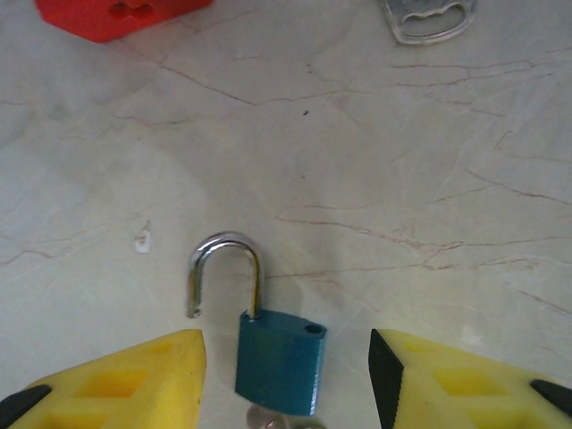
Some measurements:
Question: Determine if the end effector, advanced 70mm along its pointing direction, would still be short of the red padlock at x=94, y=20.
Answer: nope

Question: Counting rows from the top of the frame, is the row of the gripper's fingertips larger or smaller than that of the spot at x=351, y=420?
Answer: smaller

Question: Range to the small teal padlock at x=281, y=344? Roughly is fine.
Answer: 95mm

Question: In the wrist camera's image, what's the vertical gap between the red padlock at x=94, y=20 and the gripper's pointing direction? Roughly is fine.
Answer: up: 78mm

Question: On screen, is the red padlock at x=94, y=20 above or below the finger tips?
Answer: above

